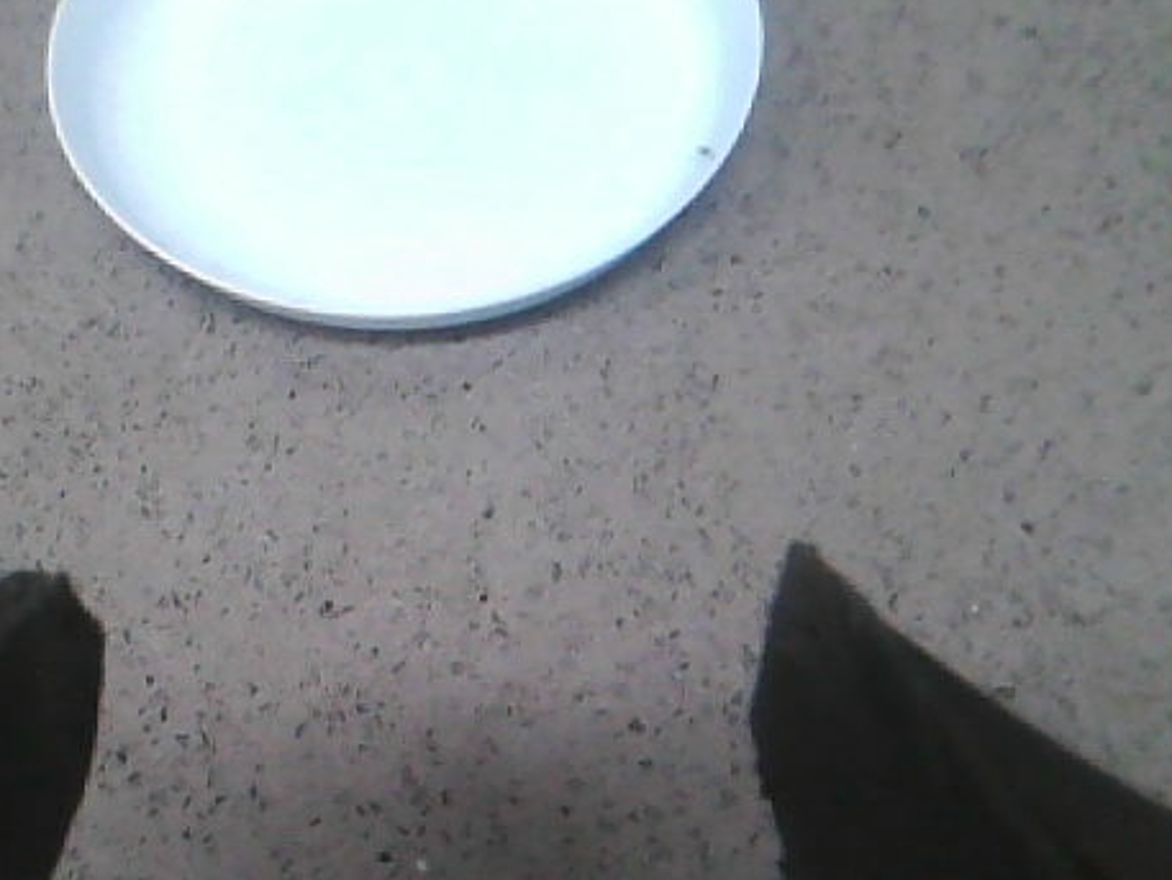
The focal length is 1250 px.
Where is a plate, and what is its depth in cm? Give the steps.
Location: (388, 75)
Opposite edges: (50, 74), (757, 74)
Size in pixels = 757 - 50 = 707 px
Real size ≈ 17.9 cm
Depth = focal length * real size / size in pixels = 1250 * 17.9 / 707 = 31.6 cm
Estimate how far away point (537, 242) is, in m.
0.310
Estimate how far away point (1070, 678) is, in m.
0.250
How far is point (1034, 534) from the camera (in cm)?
26.5
